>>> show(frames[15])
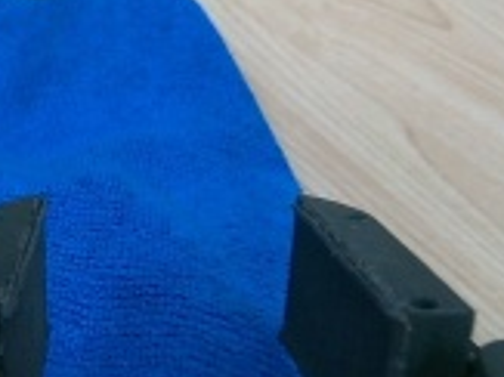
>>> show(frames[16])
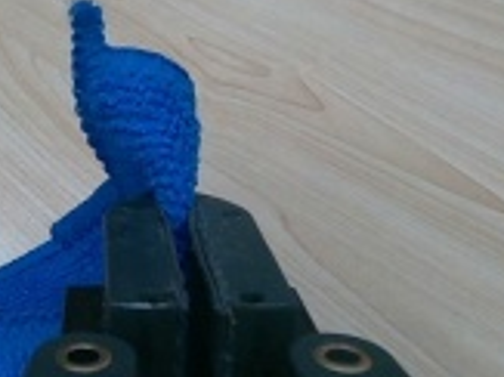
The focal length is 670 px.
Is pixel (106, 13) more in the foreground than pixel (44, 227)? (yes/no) No
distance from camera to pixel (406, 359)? 7.8 inches
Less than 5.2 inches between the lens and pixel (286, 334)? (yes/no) Yes
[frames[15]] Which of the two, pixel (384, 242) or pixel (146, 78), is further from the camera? Pixel (146, 78)
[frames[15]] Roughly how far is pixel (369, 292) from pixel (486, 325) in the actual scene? 5.0 inches
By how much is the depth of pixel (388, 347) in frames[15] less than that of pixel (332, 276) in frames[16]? 5.4 inches
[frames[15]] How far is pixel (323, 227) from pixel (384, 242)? 0.3 inches
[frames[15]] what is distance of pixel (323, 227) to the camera 3.8 inches
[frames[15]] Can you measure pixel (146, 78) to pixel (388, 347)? 5.8 inches
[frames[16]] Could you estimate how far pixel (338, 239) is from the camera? 8.7 inches
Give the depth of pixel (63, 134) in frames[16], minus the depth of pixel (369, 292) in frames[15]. 6.1 inches
